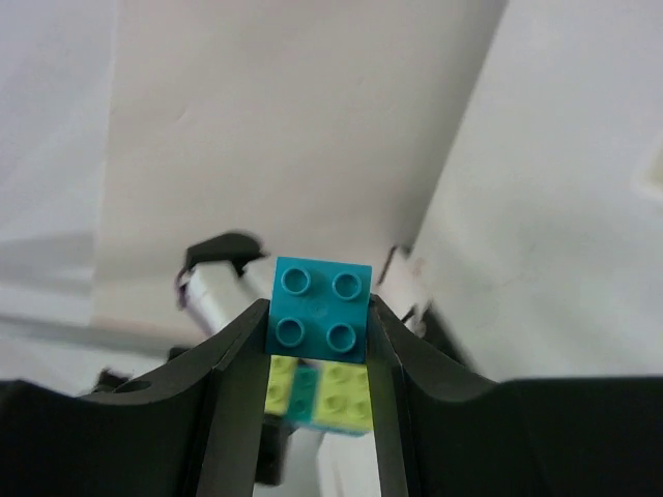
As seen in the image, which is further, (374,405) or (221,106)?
(221,106)

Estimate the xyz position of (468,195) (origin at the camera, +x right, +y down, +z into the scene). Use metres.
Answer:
(0.198, -0.082, 0.597)

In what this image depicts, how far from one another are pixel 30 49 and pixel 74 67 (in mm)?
61

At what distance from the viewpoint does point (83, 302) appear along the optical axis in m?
0.81

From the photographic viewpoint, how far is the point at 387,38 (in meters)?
0.66

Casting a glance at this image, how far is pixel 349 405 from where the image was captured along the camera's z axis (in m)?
0.22

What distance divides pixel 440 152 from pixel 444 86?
4.54 inches

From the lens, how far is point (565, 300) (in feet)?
1.26

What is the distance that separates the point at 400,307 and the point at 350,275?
2.056ft

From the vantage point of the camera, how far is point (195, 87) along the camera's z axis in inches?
25.21

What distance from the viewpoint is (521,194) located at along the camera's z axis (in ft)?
1.57

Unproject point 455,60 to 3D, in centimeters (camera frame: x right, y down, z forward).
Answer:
(20.7, -32.5, 69.1)

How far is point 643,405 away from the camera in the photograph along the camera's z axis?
3.2 cm

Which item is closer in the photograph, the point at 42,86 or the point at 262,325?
the point at 262,325

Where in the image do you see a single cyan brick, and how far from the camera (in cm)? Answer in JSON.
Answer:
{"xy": [320, 309], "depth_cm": 13.1}

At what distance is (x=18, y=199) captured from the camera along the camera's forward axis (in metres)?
0.71

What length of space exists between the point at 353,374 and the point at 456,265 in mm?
405

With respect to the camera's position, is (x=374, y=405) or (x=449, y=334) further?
(x=449, y=334)
